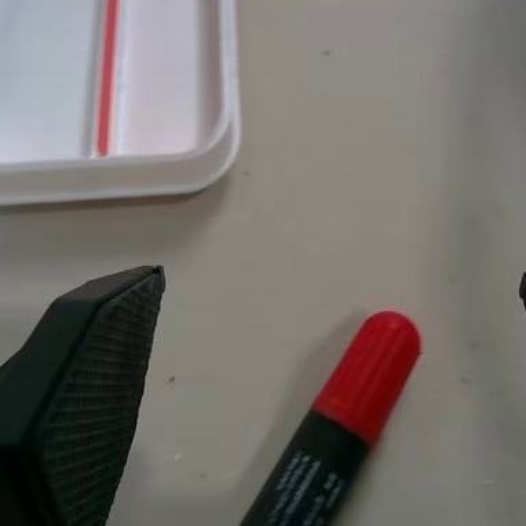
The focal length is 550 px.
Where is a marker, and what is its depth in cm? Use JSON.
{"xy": [349, 419], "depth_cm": 12.7}
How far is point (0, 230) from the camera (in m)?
0.154
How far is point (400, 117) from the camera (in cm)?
17.2
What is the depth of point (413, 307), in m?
0.145
